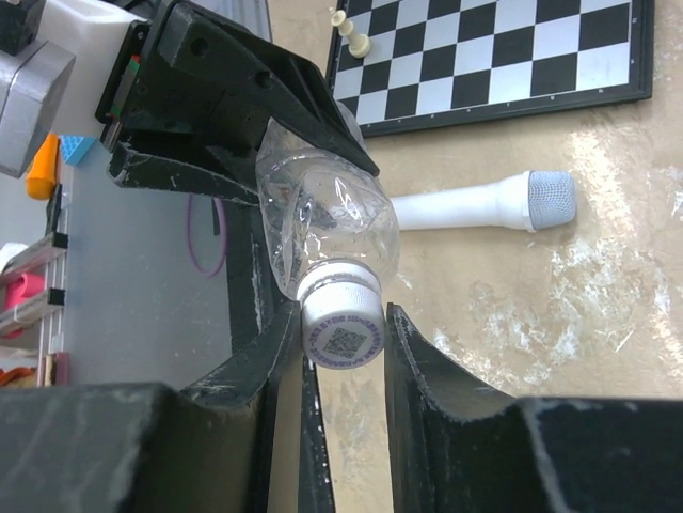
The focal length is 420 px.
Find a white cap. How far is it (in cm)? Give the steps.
Position in the image: (343, 312)
Endpoints: (336, 262), (347, 367)
Apparent size = √((347 − 336)² + (367 − 262)²) = 106 px
Physical size ≈ 3.6 cm
Distance from the camera = focal length × physical size / apparent size = 420 × 3.6 / 106 = 14.3 cm
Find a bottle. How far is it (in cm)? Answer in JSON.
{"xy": [331, 223], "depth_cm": 16.4}
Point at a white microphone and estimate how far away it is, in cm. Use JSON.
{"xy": [531, 200], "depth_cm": 31.5}
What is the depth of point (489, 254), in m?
0.370
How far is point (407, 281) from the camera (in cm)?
40.5
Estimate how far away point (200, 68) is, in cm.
17.5
